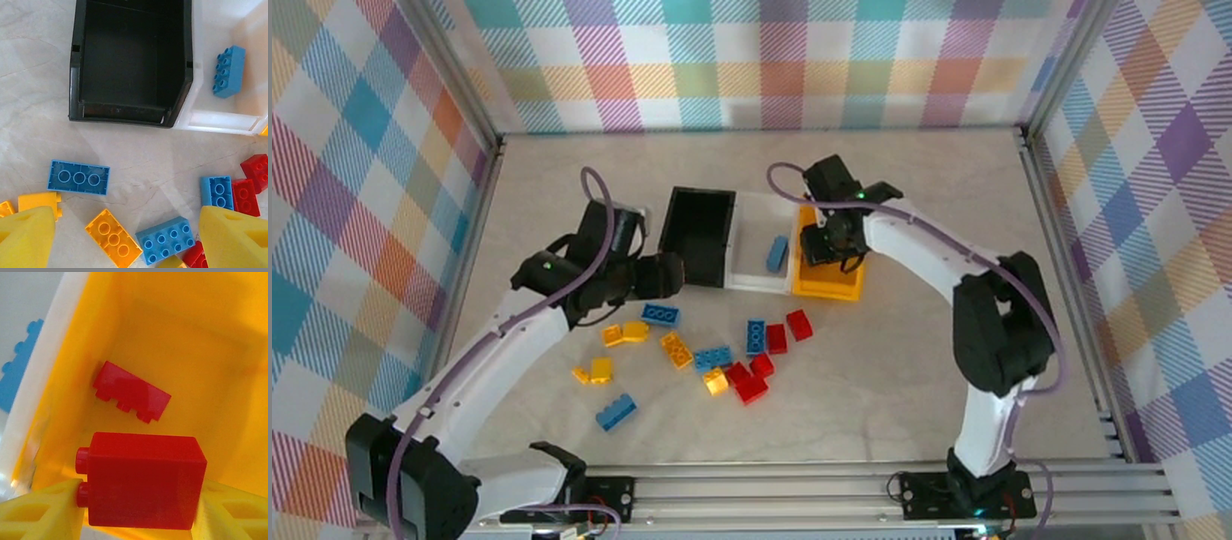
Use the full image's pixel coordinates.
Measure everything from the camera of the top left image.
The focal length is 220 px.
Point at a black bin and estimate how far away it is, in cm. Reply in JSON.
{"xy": [75, 67], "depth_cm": 19.7}
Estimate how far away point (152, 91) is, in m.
0.291
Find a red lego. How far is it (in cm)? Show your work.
Location: (244, 196)
Edges: (233, 199), (255, 197)
Span in pixels = √((255 - 233)² + (199 - 197)²) = 22 px
Physical span ≈ 2.9 cm
Depth = focal length × physical span / span in pixels = 220 × 2.9 / 22 = 29.0 cm
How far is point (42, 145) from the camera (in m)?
0.254
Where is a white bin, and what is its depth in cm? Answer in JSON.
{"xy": [223, 121], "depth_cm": 26.7}
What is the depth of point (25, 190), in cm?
24.3
